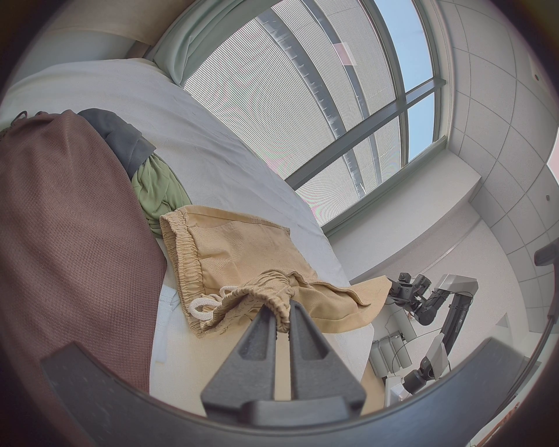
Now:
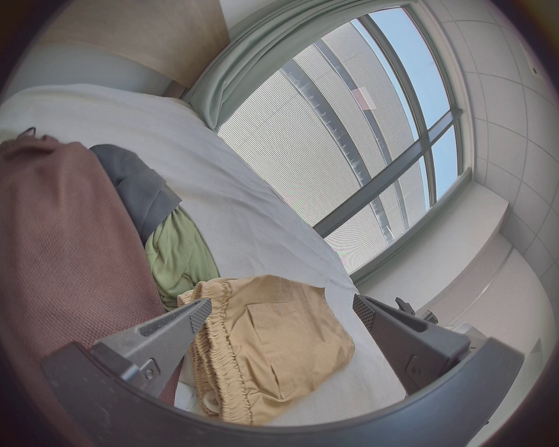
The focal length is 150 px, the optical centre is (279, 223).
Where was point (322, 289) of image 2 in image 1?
[288, 229]
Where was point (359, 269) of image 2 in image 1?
[330, 222]
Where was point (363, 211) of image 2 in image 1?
[337, 166]
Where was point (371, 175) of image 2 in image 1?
[346, 130]
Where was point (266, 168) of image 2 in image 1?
[235, 120]
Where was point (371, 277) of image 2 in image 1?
[341, 229]
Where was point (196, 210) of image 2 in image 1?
[168, 157]
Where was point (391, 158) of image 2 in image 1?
[369, 115]
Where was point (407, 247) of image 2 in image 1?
[376, 202]
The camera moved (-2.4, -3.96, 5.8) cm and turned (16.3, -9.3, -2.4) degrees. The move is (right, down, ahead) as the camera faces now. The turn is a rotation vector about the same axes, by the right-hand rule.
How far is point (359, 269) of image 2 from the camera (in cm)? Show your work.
Match in image 1: (330, 222)
Lens distortion: too large to triangulate
Depth ≈ 184.8 cm
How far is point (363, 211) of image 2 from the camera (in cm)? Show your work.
Match in image 1: (337, 166)
Lens distortion: too large to triangulate
Depth ≈ 145.6 cm
